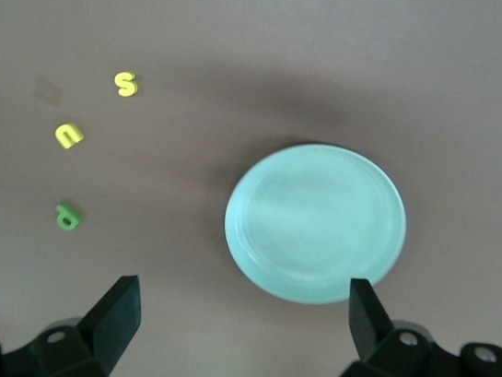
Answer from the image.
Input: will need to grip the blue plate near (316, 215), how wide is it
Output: About 199 mm.
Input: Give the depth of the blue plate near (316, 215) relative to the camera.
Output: About 415 mm.
